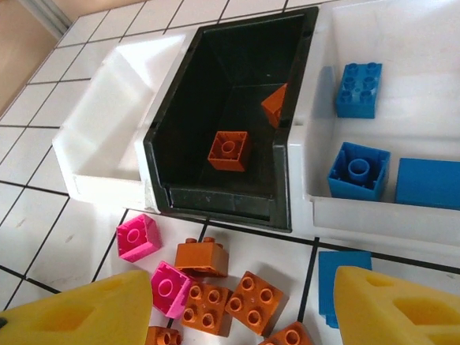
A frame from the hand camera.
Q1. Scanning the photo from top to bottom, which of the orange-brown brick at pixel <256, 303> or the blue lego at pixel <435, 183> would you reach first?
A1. the blue lego

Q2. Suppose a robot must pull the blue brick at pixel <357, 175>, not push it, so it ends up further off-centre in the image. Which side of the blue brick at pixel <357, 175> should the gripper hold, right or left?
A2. right

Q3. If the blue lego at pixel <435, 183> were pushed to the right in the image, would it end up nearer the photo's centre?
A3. no

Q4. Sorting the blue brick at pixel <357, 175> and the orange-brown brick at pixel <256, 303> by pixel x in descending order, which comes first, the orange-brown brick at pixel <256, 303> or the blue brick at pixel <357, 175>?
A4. the blue brick

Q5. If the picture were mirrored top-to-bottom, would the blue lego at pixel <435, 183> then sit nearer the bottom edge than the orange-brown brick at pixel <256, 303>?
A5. yes

